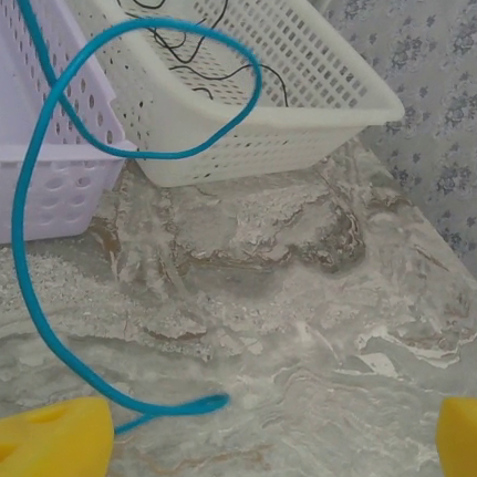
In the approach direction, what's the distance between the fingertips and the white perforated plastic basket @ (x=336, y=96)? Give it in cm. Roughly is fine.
approximately 40 centimeters

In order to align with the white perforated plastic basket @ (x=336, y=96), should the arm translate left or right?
right

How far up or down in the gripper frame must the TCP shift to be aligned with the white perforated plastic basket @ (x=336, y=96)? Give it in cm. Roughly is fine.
up 3 centimeters

